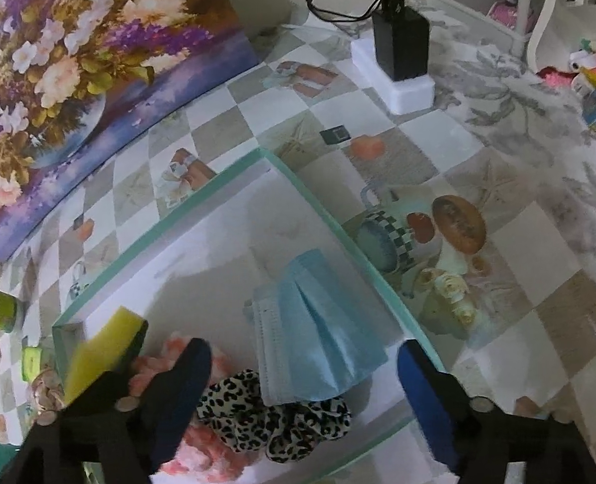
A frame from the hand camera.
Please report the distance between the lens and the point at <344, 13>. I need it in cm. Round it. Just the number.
39
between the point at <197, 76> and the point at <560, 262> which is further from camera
point at <197, 76>
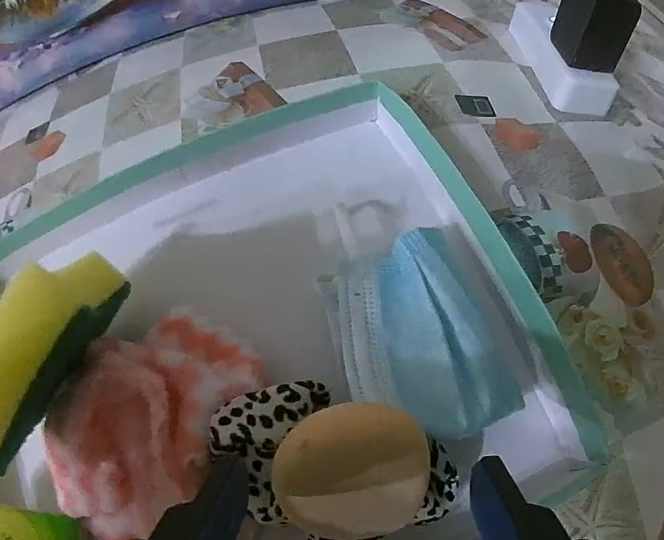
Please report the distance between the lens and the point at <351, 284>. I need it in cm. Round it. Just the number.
19
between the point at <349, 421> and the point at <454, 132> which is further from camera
point at <454, 132>
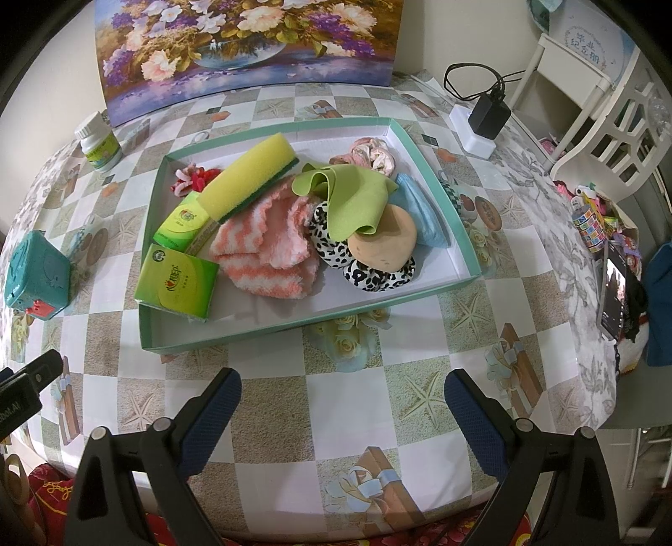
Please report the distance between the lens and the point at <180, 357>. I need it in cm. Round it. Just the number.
18
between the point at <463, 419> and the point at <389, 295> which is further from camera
point at <389, 295>
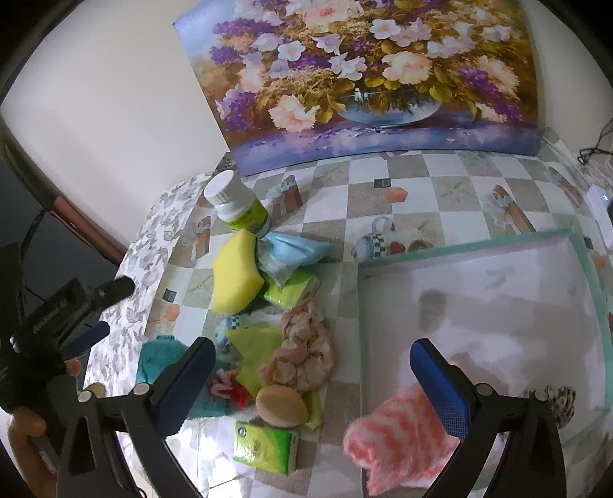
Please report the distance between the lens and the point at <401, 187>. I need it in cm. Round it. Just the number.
30
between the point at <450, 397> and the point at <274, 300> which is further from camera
point at <274, 300>
